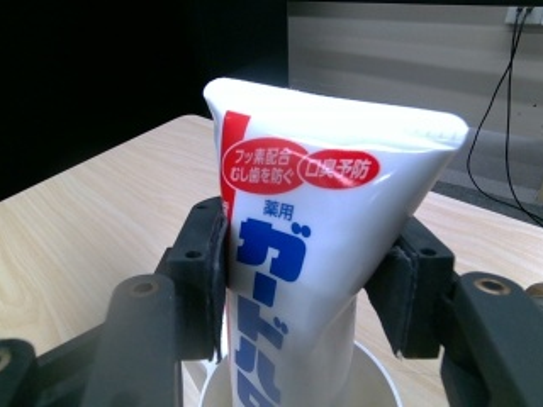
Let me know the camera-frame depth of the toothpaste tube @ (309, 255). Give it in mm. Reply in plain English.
The z-distance from the camera to the toothpaste tube @ (309, 255) is 75 mm.

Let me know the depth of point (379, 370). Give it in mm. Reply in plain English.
The z-distance from the camera to point (379, 370) is 144 mm.

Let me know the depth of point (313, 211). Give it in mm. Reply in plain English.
The z-distance from the camera to point (313, 211) is 72 mm.

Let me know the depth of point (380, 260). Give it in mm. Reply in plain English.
The z-distance from the camera to point (380, 260) is 80 mm.

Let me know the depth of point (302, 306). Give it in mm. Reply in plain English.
The z-distance from the camera to point (302, 306) is 79 mm.

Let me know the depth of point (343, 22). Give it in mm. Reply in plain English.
The z-distance from the camera to point (343, 22) is 1379 mm.

